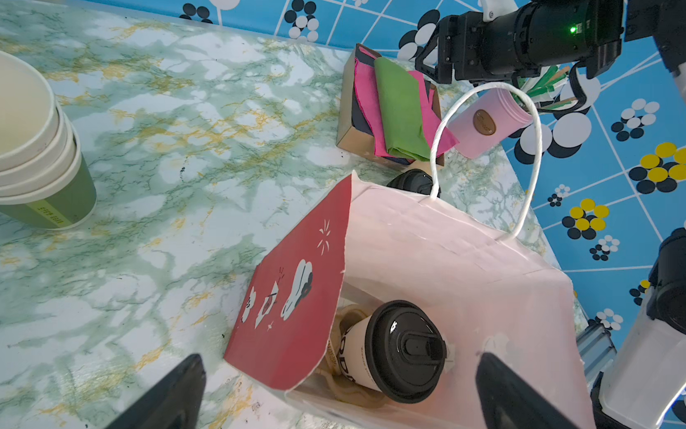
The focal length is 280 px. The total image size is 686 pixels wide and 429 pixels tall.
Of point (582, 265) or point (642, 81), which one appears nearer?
point (642, 81)

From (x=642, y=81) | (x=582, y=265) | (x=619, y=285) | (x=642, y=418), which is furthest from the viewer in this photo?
(x=582, y=265)

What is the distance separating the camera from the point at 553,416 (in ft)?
0.227

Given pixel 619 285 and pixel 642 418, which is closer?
pixel 642 418

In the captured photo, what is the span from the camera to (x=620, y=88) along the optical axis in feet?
1.994

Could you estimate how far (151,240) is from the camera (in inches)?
13.00

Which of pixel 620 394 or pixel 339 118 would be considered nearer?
pixel 620 394

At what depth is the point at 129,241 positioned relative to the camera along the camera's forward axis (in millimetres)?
320

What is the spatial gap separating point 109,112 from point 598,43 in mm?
539

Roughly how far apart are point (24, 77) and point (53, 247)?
17.5cm

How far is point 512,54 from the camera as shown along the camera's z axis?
0.944ft

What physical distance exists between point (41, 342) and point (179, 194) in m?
0.185

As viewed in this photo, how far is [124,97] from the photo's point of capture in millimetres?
370

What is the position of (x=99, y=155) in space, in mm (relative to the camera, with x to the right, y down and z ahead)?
(-300, -68, 334)

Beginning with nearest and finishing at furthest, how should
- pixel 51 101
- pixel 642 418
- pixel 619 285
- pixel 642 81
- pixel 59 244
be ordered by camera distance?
pixel 51 101, pixel 59 244, pixel 642 418, pixel 642 81, pixel 619 285

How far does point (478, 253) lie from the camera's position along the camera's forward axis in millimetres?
237

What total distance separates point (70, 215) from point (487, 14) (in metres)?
0.484

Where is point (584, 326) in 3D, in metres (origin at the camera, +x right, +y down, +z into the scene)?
(0.561, 0.245, 0.658)

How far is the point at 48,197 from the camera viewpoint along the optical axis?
227mm

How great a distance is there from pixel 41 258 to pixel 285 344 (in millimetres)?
310

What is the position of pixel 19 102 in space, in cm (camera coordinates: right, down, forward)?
(-22.6, -7.3, 18.8)

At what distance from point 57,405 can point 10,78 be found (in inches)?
10.37

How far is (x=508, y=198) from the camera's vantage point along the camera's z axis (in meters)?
0.696
